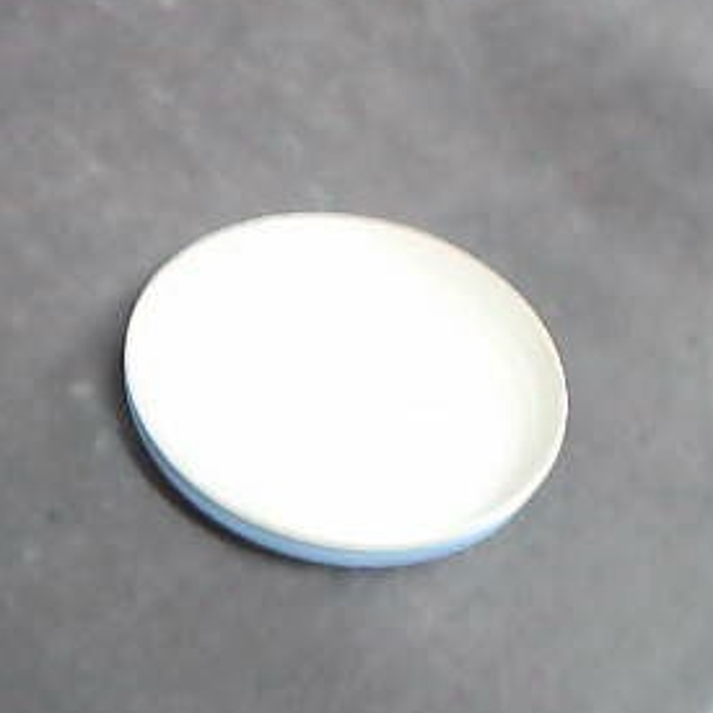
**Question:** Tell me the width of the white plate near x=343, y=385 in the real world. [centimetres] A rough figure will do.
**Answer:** 21cm.

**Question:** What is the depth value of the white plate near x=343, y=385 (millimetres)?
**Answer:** 560mm.

